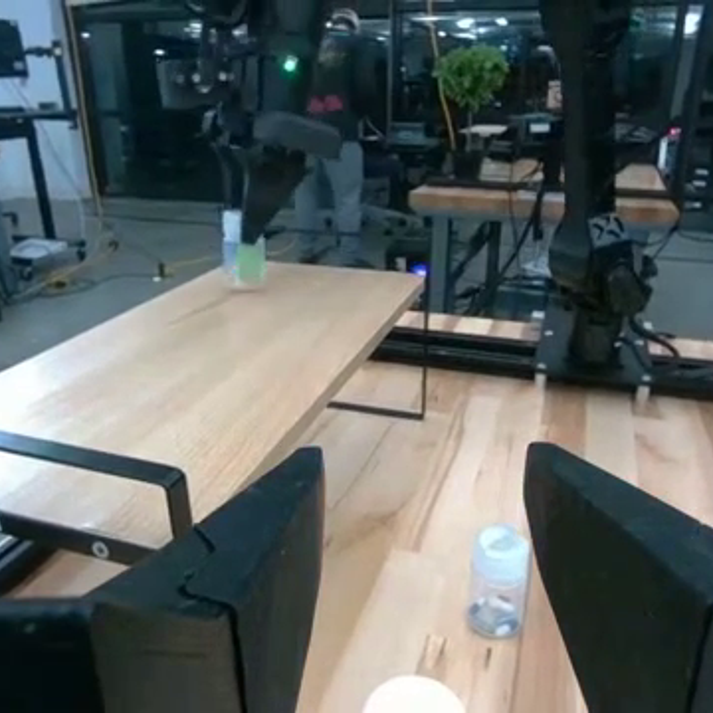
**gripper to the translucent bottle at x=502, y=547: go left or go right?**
right

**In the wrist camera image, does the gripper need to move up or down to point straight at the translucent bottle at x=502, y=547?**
down

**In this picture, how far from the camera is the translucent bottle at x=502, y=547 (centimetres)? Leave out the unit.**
37.0

